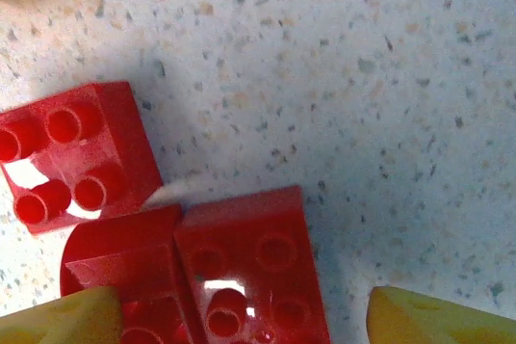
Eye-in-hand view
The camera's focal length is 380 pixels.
**Looking at the gripper camera image, is the red lego seen at (x=73, y=153) wider than 2 centimetres? Answer yes or no.**
yes

**Toward which side of the image, left or right, must the red lego seen at (x=73, y=153) move to be horizontally centred?**
right

